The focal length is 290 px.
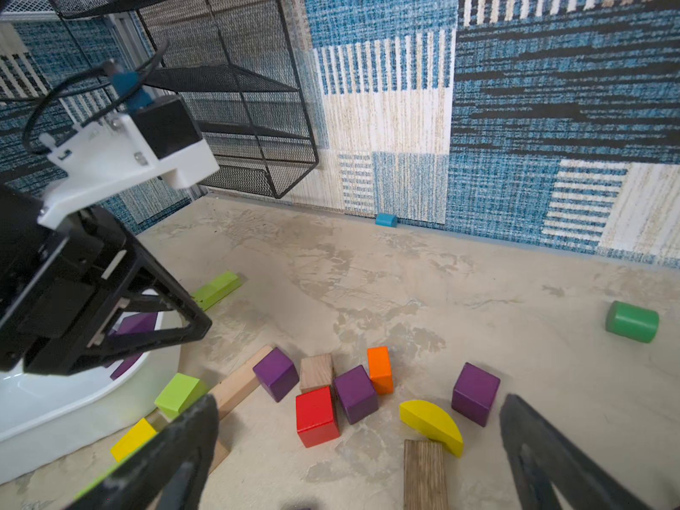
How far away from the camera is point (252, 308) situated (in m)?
0.395

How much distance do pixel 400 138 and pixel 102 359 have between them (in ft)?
1.379

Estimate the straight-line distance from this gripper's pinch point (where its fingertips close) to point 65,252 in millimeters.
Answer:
147

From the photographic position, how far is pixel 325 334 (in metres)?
0.339

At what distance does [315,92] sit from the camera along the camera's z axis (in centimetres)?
47.8

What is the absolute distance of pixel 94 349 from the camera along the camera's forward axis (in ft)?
0.533

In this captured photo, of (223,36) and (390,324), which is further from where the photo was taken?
(223,36)

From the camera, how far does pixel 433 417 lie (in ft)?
0.735

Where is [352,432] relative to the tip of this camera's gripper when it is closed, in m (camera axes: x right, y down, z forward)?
(0.004, 0.095, 0.157)

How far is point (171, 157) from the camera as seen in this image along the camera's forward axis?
0.178 metres

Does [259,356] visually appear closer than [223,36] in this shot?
Yes

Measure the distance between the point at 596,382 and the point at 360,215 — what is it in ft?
1.353

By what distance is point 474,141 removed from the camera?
0.389m

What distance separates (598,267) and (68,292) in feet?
1.601

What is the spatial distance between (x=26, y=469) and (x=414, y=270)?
425 millimetres

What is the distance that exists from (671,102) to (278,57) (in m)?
0.512

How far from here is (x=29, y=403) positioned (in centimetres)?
34.3

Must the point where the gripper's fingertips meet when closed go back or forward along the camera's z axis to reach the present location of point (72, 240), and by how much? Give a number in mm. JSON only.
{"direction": "forward", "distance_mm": 44}

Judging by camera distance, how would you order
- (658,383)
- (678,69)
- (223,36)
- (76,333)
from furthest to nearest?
(223,36)
(678,69)
(658,383)
(76,333)

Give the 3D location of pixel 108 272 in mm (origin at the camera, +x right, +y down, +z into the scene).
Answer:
(-129, 9, 171)

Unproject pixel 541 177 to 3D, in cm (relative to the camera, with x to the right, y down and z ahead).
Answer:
(27.4, -9.8, 36.8)

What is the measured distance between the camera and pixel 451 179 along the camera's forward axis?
0.433 metres

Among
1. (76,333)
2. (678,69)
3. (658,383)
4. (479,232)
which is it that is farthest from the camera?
(479,232)

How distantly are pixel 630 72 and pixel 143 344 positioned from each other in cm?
49.0

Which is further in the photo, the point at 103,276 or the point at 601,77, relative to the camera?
the point at 601,77

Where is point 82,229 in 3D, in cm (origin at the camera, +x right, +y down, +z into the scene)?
(-12.1, -1.1, 14.5)

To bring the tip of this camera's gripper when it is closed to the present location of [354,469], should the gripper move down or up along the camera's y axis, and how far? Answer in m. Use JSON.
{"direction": "down", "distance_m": 0.110}
